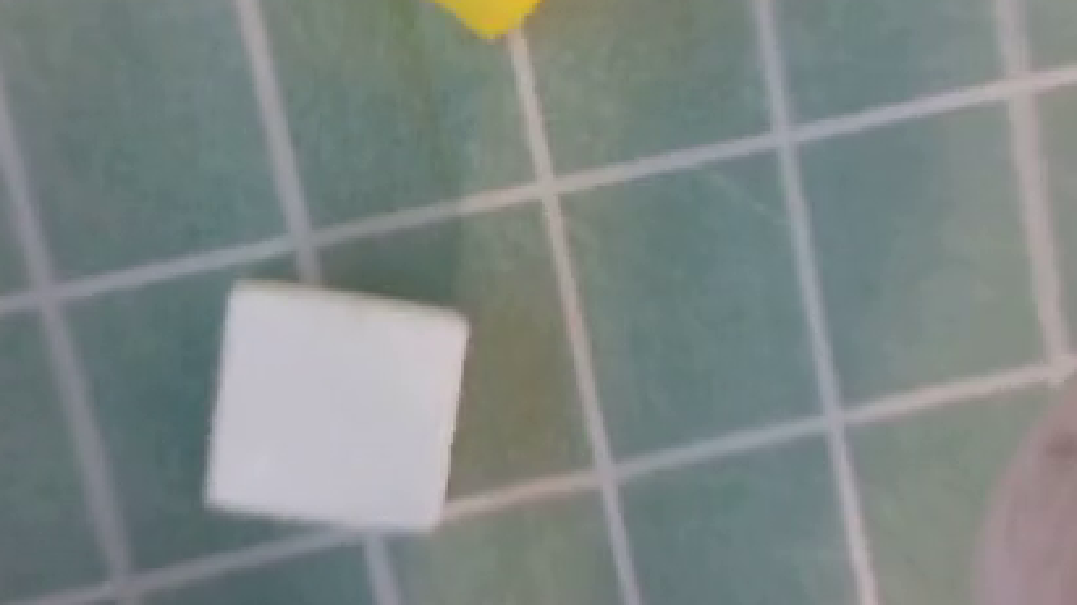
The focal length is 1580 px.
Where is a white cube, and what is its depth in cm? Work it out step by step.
Pixel: (336, 381)
Endpoints: (218, 392), (455, 423)
Span in pixels = sqrt((455 - 218)^2 + (423 - 392)^2) = 239 px
True span: about 3.3 cm
Distance = focal length * true span / span in pixels = 1580 * 3.3 / 239 = 21.8 cm
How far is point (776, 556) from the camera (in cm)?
26.0
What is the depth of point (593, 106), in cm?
25.3
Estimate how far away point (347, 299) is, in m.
0.217
